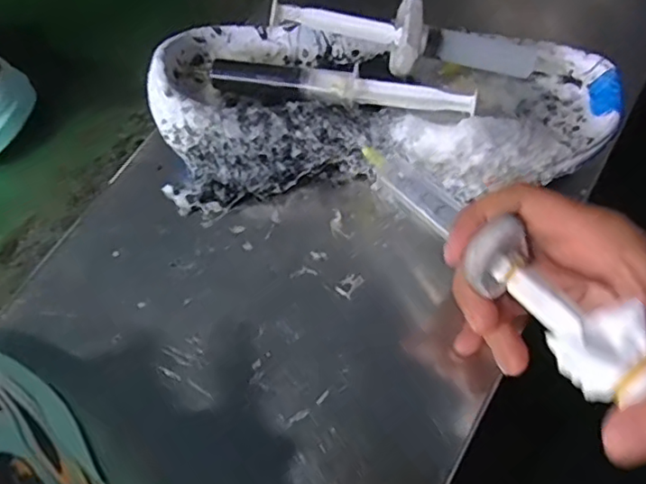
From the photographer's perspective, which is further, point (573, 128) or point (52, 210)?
point (52, 210)

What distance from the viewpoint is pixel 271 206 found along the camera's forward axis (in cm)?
33.7

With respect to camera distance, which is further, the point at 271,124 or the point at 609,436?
the point at 271,124

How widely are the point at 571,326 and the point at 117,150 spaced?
0.289 meters

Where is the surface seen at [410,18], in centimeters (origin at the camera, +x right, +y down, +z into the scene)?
(4.5, -11.4, 30.6)

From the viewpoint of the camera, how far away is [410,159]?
12.34 inches

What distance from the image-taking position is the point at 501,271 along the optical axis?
244mm

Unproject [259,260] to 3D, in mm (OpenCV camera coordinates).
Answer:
(-34, 10, 323)

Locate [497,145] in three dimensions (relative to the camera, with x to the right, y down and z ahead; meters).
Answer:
(0.085, -0.047, 0.291)

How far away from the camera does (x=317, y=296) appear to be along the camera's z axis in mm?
313

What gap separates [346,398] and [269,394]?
0.038 meters

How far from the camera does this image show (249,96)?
1.073ft

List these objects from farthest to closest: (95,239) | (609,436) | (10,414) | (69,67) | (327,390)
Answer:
(69,67) → (95,239) → (327,390) → (10,414) → (609,436)

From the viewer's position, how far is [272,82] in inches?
12.33

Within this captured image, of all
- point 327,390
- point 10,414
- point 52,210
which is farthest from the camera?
point 52,210

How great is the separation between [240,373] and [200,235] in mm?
79

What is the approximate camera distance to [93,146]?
387mm

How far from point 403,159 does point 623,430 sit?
0.171m

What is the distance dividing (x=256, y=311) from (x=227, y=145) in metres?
0.087

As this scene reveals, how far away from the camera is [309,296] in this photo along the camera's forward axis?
0.313 m

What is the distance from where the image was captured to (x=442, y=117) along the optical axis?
31.5 centimetres

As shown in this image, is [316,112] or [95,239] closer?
[316,112]

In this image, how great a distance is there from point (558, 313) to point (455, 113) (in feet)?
0.420
